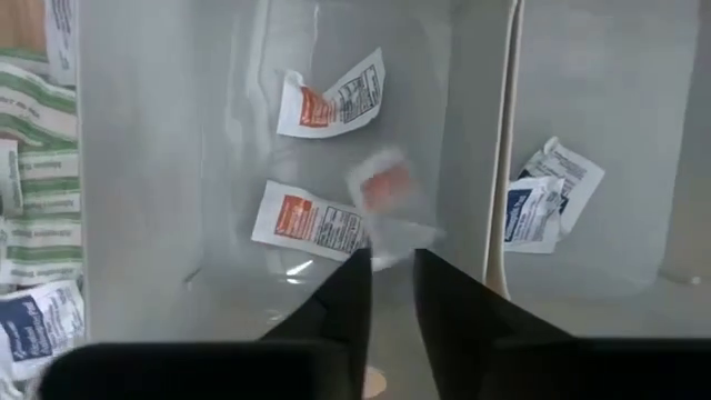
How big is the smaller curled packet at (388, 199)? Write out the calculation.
Physical size ≈ 5.8 cm
Edge pixels: (373, 155), (408, 255)
Size in pixels = √((408 - 373)² + (255 - 155)²) = 106 px
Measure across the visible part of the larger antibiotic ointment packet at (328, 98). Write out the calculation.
Physical size ≈ 5.3 cm
Edge pixels: (280, 111), (382, 85)
Size in pixels = √((382 - 280)² + (111 - 85)²) = 105 px
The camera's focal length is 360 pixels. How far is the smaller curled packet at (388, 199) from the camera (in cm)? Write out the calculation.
Depth = focal length × physical size / size in pixels = 360 × 5.8 / 106 = 19.7 cm
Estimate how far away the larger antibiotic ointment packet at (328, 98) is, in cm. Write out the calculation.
Depth = focal length × physical size / size in pixels = 360 × 5.3 / 105 = 18.2 cm
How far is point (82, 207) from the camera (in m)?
0.100
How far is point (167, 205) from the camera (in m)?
0.147
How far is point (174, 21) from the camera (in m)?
0.155
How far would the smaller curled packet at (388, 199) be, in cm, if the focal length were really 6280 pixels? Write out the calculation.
Depth = focal length × physical size / size in pixels = 6280 × 5.8 / 106 = 343.6 cm
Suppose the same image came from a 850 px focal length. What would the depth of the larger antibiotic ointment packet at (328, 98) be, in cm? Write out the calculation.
Depth = focal length × physical size / size in pixels = 850 × 5.3 / 105 = 42.9 cm
